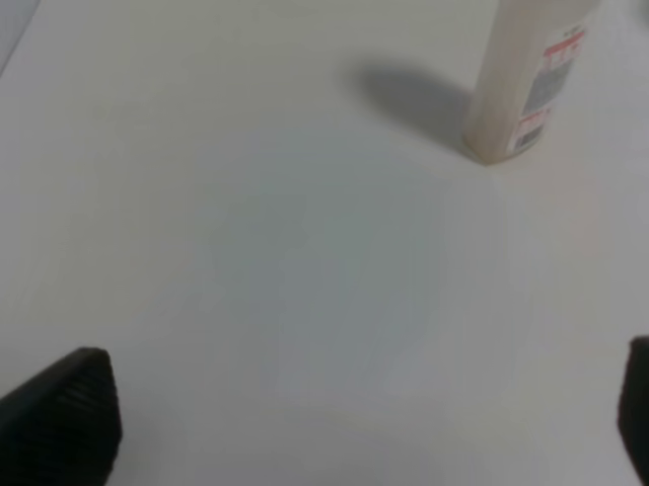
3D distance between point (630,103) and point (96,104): 0.436 m
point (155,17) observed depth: 0.560 m
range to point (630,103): 0.521 m
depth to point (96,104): 0.485 m
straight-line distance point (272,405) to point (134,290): 0.116 m
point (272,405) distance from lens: 0.341 m
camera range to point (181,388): 0.344 m
